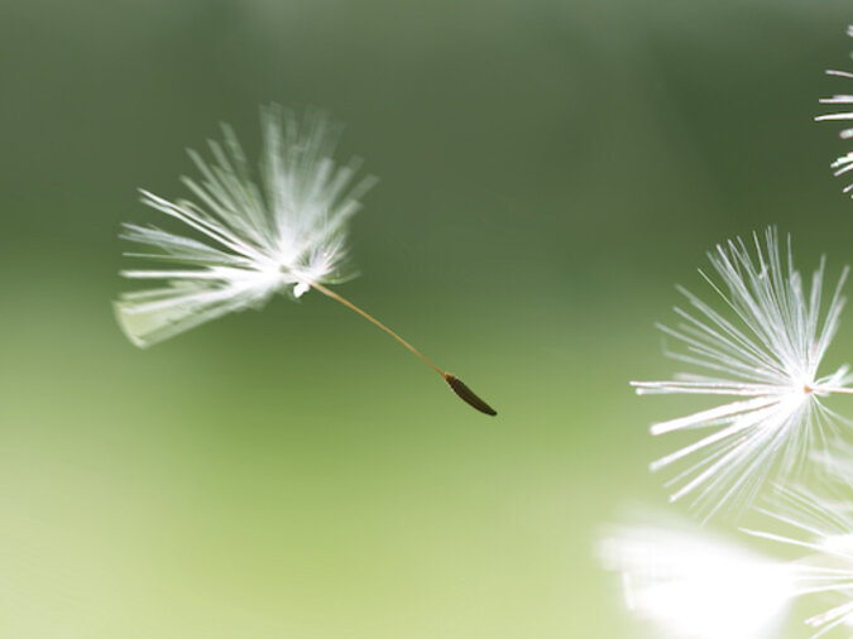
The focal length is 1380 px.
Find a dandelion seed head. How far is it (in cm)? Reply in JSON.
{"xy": [751, 371], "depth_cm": 4.7}
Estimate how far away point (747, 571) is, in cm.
4.8
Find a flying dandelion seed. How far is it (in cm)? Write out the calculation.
Pixel: (254, 236)
Edges: (125, 274), (375, 179)
Span in pixels = √((375 - 125)² + (274 - 179)²) = 267 px
Real span ≈ 1.0 cm
Depth = focal length × real span / span in pixels = 1380 × 1.0 / 267 = 5.2 cm
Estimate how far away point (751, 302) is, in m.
0.047
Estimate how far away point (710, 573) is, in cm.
4.8
